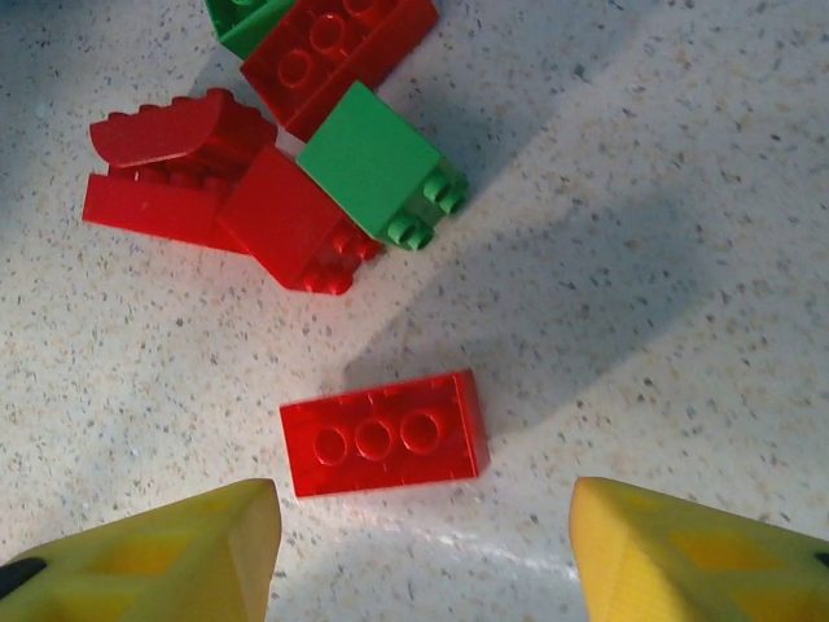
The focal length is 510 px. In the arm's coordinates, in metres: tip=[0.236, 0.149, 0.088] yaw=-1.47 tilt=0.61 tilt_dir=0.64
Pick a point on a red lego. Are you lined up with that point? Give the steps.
Red lego: at (407, 433)
Spot straight below the gripper: (503, 432)
Error right in the picture ≈ -0.026 m
Error up in the picture ≈ 0.002 m
Picture right, in the arm's axes = (cos(yaw), sin(yaw)) = (cos(-1.47), sin(-1.47)) = (0.101, -0.995)
Picture up, in the arm's axes = (-sin(yaw), cos(yaw)) = (0.995, 0.101)
Move = error right * picture right + error up * picture up = -0.026 * (0.101, -0.995) + 0.002 * (0.995, 0.101) = (-0.001, 0.026) m
Goal = tip + move = (0.236, 0.149) + (-0.001, 0.026) = (0.235, 0.175) m
Distance to move = sqrt((-0.001)^2 + 0.026^2) = 0.026 m
Lined up (within 0.02 m)? 0.026 >= 0.02, so no
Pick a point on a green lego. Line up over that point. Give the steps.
Green lego: at (393, 182)
Spot straight below the gripper: (503, 432)
Error right in the picture ≈ -0.024 m
Error up in the picture ≈ 0.077 m
Picture right, in the arm's axes = (cos(yaw), sin(yaw)) = (cos(-1.47), sin(-1.47)) = (0.101, -0.995)
Picture up, in the arm's axes = (-sin(yaw), cos(yaw)) = (0.995, 0.101)
Move = error right * picture right + error up * picture up = -0.024 * (0.101, -0.995) + 0.077 * (0.995, 0.101) = (0.074, 0.032) m
Goal = tip + move = (0.236, 0.149) + (0.074, 0.032) = (0.310, 0.181) m
Distance to move = sqrt(0.074^2 + 0.032^2) = 0.081 m
Lined up before moving (within 0.02 m)? 0.081 >= 0.02, so no
